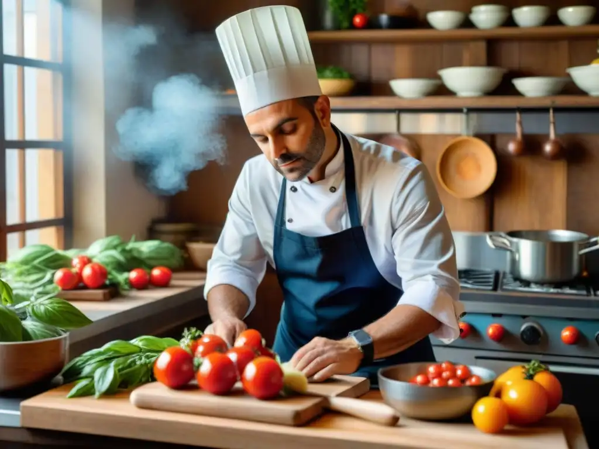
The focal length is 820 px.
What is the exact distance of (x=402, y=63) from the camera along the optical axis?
12.7 ft

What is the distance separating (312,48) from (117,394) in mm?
2541

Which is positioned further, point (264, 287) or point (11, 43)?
point (264, 287)

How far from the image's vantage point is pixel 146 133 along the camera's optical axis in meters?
3.75

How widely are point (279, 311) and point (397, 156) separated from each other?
65.1 inches

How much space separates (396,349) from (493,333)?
3.87 ft

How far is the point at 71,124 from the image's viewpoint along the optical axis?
3.56 m

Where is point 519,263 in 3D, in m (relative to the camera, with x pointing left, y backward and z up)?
(-0.87, -3.25, -0.16)

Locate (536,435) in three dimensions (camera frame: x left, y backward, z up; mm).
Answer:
(-431, -1501, -385)

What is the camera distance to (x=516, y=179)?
3758mm

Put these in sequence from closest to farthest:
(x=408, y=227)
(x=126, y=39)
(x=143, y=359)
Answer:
(x=143, y=359), (x=408, y=227), (x=126, y=39)

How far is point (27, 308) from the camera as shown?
185 cm

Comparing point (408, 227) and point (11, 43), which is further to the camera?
point (11, 43)

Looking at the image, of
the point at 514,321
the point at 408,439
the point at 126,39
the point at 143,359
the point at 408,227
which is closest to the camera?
the point at 408,439

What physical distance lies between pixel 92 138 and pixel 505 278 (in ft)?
6.10

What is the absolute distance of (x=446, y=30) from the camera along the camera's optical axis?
3568 millimetres

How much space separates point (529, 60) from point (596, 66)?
17.7 inches

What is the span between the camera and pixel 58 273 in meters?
2.94

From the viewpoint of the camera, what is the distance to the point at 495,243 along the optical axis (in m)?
3.36

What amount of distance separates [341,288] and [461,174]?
1.66 metres

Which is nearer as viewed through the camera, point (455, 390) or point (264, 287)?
point (455, 390)

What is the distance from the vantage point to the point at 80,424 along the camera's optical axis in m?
1.60

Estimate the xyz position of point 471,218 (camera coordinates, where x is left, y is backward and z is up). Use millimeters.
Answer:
(-793, -3807, 26)
